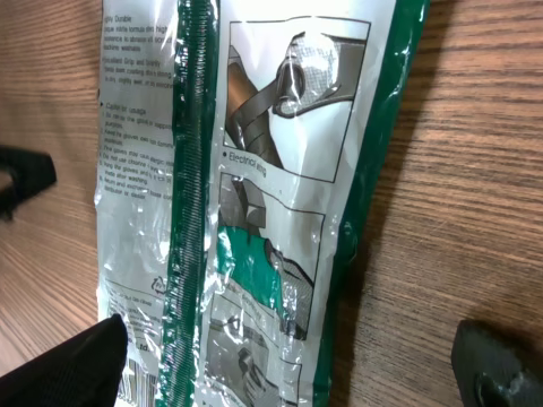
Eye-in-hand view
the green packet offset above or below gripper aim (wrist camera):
6.4 centimeters up
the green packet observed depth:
9.0 centimeters
